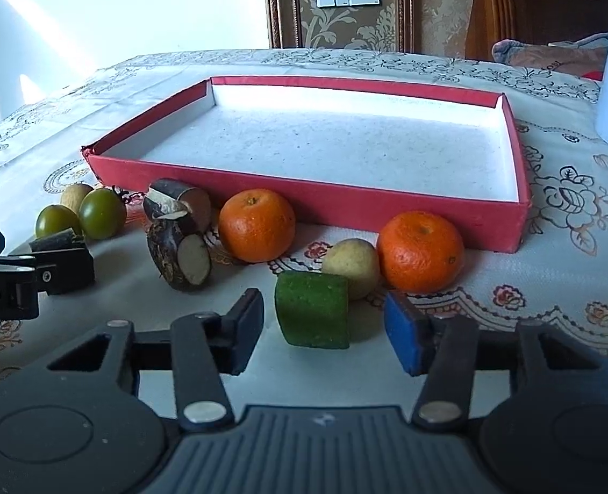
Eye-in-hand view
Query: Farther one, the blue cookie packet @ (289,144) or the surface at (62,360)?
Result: No blue cookie packet visible.
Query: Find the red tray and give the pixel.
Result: (388,203)
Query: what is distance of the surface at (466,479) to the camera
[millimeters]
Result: 44 millimeters.
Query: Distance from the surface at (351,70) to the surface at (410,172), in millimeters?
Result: 299 millimeters.
